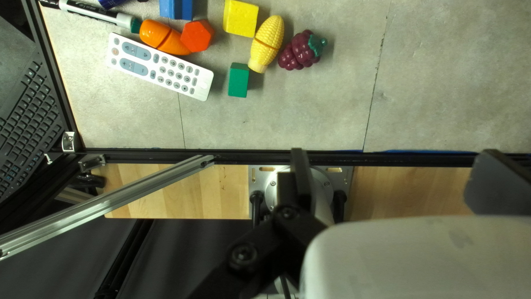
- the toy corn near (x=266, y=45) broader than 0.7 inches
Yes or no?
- yes
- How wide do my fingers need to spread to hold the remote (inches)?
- 1.8 inches
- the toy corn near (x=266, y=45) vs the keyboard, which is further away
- the keyboard
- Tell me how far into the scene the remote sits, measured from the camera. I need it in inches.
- 16.4 inches
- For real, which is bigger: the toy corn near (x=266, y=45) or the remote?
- the remote
